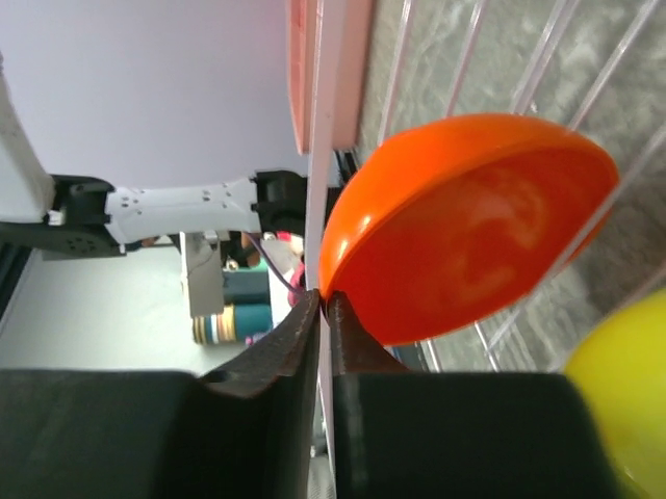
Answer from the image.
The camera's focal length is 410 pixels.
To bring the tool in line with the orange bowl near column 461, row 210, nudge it right.
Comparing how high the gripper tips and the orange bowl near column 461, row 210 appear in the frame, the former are lower.
